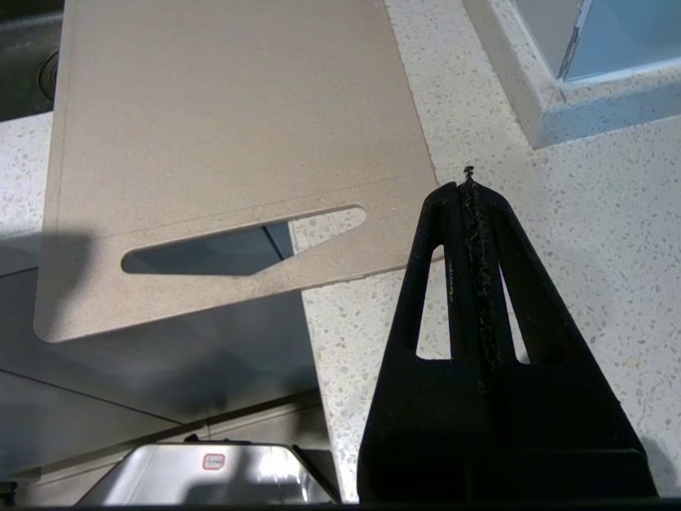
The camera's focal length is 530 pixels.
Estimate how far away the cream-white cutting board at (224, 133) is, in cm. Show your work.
True size ≈ 24.5 cm
Edge pixels: (51, 133), (422, 133)
Size in the image = 422 − 51 = 371 px
Distance from the camera = focal length × true size / size in the image = 530 × 24.5 / 371 = 35.0 cm
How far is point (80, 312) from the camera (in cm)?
29.5
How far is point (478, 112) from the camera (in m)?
0.363
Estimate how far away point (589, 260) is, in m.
0.306
